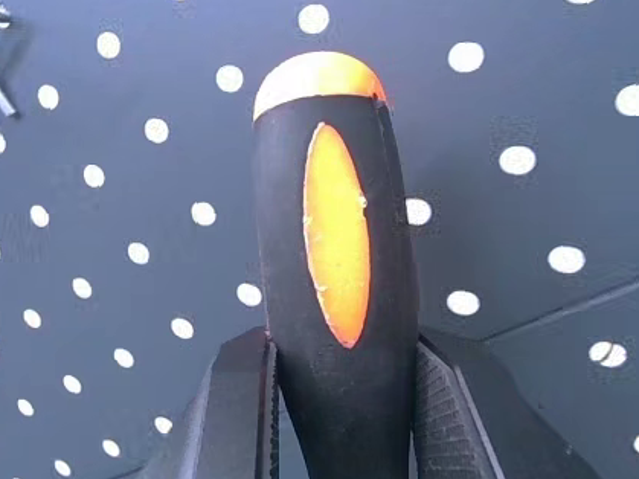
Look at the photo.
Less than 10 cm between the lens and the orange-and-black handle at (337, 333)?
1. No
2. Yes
2

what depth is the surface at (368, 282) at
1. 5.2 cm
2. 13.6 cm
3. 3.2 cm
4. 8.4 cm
4

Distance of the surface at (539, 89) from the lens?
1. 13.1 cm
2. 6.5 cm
1

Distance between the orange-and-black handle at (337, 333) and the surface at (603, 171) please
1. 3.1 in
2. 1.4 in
1

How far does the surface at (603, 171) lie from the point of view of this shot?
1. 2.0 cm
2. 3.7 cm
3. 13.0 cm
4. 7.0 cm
3

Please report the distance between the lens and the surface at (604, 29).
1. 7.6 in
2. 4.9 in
2

